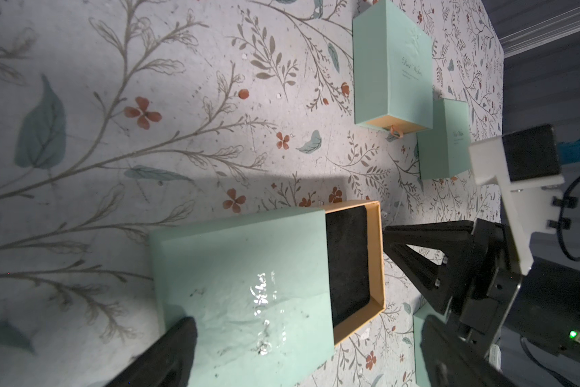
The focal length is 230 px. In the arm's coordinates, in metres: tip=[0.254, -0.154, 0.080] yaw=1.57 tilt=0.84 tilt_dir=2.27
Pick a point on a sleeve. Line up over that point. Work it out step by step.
Sleeve: at (242, 278)
Where the gripper would land: (276, 309)
Error right in the picture ≈ -0.018 m
Error up in the picture ≈ 0.018 m
Picture right, in the arm's axes = (cos(yaw), sin(yaw)) = (cos(1.57), sin(1.57)) = (0.001, 1.000)
Picture up, in the arm's axes = (-sin(yaw), cos(yaw)) = (-1.000, 0.001)
Move = error right · picture right + error up · picture up = -0.018 · (0.001, 1.000) + 0.018 · (-1.000, 0.001) = (-0.018, -0.018) m
New position = tip + move = (0.254, -0.154) + (-0.018, -0.018) = (0.236, -0.172) m
Distance to move = √((-0.018)² + (-0.018)²) = 0.025 m
Lined up to begin with (within 0.02 m)? 0.025 ≥ 0.02, so no
